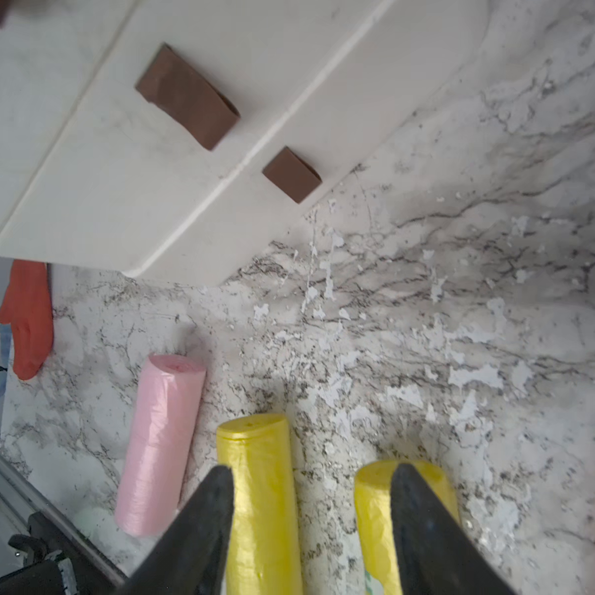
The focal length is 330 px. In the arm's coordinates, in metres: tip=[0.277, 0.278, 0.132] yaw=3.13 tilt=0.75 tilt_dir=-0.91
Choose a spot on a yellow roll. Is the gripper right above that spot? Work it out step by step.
Yellow roll: at (251, 439)
Where the gripper would land: (408, 403)
Gap right in the image ≈ -0.088 m
Gap up in the image ≈ -0.024 m
Image right, in the arm's axes = (cos(yaw), sin(yaw)) = (cos(3.13), sin(3.13)) = (-1.000, 0.012)
Image up, in the arm's axes = (-sin(yaw), cos(yaw)) = (-0.012, -1.000)
Move = gap right * image right + gap up * image up = -0.088 * (-1.000, 0.012) + (-0.024) * (-0.012, -1.000) = (0.088, 0.023) m
Target = tip + move = (0.277, 0.278) + (0.088, 0.023) = (0.365, 0.301) m
Distance to move = sqrt(0.088^2 + 0.023^2) = 0.091 m
Lined up (within 0.02 m)? 0.091 >= 0.02, so no
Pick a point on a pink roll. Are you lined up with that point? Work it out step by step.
Pink roll: at (172, 375)
Where the gripper would land: (408, 403)
Gap right in the image ≈ -0.169 m
Gap up in the image ≈ 0.008 m
Image right, in the arm's axes = (cos(yaw), sin(yaw)) = (cos(3.13), sin(3.13)) = (-1.000, 0.012)
Image up, in the arm's axes = (-sin(yaw), cos(yaw)) = (-0.012, -1.000)
Move = gap right * image right + gap up * image up = -0.169 * (-1.000, 0.012) + 0.008 * (-0.012, -1.000) = (0.169, -0.010) m
Target = tip + move = (0.277, 0.278) + (0.169, -0.010) = (0.446, 0.268) m
Distance to move = sqrt(0.169^2 + (-0.010)^2) = 0.169 m
Lined up (within 0.02 m)? 0.169 >= 0.02, so no
